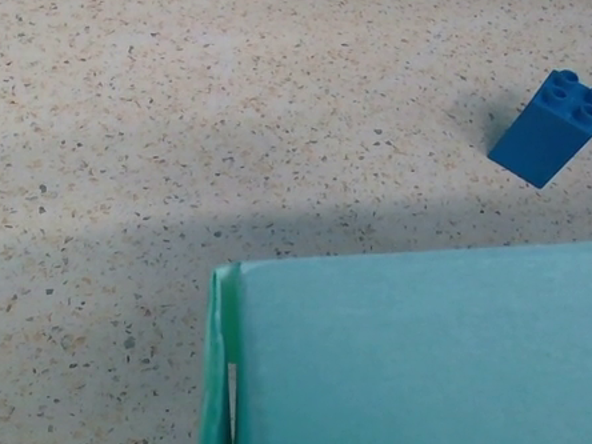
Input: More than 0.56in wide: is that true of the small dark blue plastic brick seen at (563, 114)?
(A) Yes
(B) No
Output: A
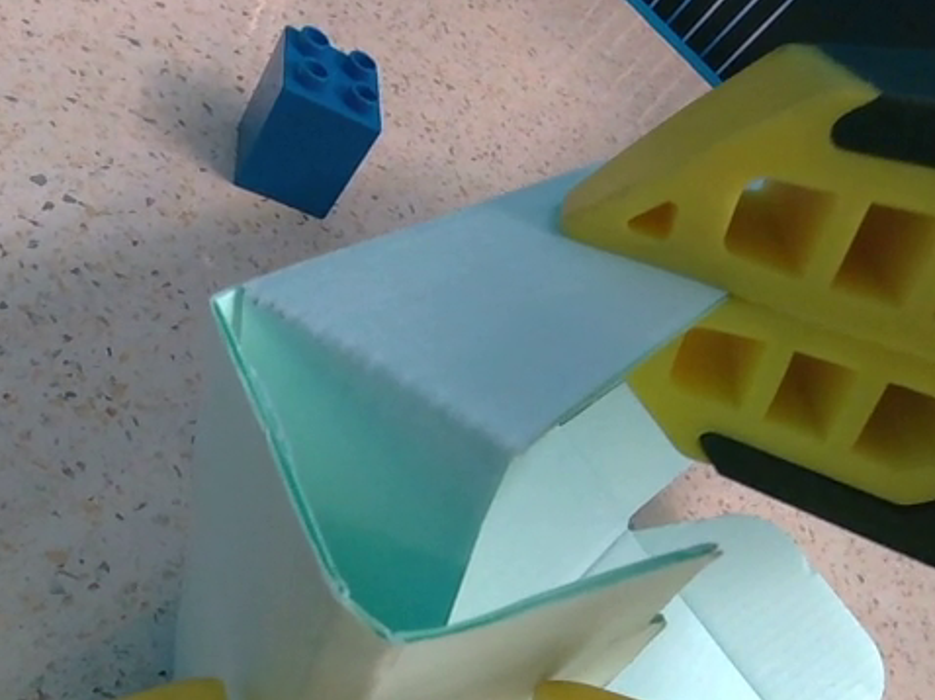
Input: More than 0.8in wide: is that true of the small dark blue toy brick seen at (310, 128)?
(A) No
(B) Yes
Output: B
